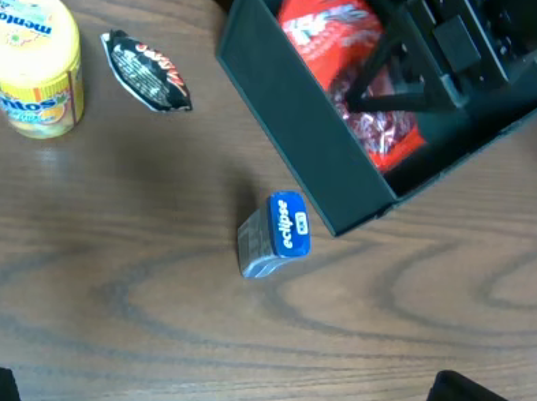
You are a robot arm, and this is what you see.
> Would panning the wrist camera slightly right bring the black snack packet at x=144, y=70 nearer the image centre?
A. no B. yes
A. no
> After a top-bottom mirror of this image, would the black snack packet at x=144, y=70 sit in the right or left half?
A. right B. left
B. left
